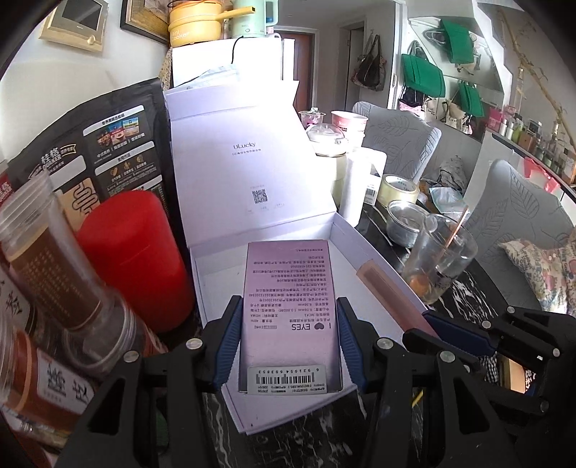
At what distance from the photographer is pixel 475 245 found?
0.207 m

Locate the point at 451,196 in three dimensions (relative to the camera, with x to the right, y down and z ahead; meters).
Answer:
(1.356, -0.392, 1.418)

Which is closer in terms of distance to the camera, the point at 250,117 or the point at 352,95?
the point at 250,117

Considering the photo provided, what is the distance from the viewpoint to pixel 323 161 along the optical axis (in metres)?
0.355

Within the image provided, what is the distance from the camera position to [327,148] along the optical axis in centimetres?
34.5

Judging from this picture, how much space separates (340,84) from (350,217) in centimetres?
303.1

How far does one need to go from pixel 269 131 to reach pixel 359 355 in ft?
1.138

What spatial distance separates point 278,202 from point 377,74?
2118 millimetres

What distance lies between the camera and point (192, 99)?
10.82 inches

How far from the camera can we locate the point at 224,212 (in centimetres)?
28.5

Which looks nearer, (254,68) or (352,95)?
(254,68)

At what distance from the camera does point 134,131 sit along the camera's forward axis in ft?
0.660

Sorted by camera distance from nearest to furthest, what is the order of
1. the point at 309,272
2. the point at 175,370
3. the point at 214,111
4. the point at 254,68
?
the point at 175,370, the point at 309,272, the point at 214,111, the point at 254,68

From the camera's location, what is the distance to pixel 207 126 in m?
0.305

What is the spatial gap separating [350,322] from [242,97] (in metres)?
0.372

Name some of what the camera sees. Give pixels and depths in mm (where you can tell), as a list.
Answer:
- box lid (244, 161): 307 mm
- open white gift box (216, 298): 274 mm
- black pouch (97, 144)
- flat lilac carton (290, 288): 118 mm
- red canister (133, 255): 157 mm

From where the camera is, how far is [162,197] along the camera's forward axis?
26.5cm

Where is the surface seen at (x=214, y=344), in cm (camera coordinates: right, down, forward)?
(-2.9, 4.0, 7.8)
